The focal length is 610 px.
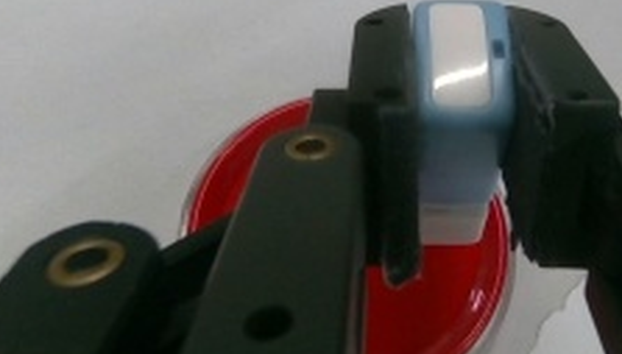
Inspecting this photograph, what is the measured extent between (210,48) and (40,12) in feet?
0.16

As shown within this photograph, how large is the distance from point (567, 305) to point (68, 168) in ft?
0.43

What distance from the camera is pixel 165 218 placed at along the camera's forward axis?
15.8 cm

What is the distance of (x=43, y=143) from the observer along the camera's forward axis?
6.52 inches

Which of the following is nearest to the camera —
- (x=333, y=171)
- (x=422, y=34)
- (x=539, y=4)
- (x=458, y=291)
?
(x=333, y=171)

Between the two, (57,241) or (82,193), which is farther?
(82,193)

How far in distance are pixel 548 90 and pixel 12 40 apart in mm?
155

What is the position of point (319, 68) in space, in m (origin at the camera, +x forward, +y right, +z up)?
(0.182, 0.003, 0.033)

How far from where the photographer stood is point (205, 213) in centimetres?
14.3

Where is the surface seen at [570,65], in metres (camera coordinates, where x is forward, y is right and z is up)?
(0.085, 0.039, 0.017)

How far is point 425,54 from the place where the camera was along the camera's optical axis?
3.80 inches

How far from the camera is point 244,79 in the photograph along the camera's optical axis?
0.586 ft

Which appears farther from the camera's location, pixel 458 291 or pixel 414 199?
pixel 458 291

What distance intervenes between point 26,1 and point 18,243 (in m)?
0.08

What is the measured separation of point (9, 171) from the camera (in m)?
0.16

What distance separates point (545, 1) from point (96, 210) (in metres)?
0.16

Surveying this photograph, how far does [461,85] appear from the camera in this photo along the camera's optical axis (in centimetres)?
9.3

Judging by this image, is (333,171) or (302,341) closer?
(302,341)

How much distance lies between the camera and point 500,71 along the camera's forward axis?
0.304ft

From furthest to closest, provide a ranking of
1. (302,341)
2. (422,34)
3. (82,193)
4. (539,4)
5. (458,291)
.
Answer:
(539,4) > (82,193) > (458,291) > (422,34) > (302,341)

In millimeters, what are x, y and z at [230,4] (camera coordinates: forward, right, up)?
(191, -25, 54)

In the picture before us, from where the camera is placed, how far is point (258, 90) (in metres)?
0.18
